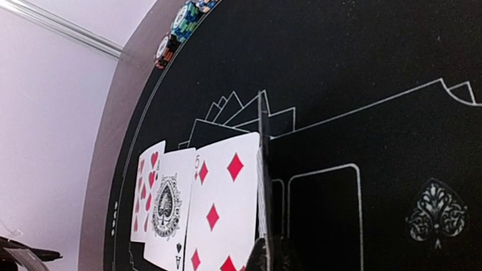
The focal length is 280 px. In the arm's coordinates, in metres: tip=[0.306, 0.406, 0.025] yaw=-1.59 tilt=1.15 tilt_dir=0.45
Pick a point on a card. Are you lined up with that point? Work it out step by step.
Card: pixel (169, 216)
Where the gripper would land if lowered vertically: (295, 248)
Gap right in the image ≈ -0.107 m
Gap up in the image ≈ 0.020 m
Image right, in the arm's axes = (cos(yaw), sin(yaw)) = (cos(-1.59), sin(-1.59)) = (-0.019, -1.000)
Image up, in the arm's axes = (-sin(yaw), cos(yaw)) = (1.000, -0.019)
Move = gap right × image right + gap up × image up = -0.107 × (-0.019, -1.000) + 0.020 × (1.000, -0.019) = (0.022, 0.107) m
Target = tip + move = (0.306, 0.406) + (0.022, 0.107) = (0.328, 0.513) m
Distance to move = √(0.022² + 0.107²) = 0.109 m
Lined up (within 0.02 m)? 0.109 ≥ 0.02, so no
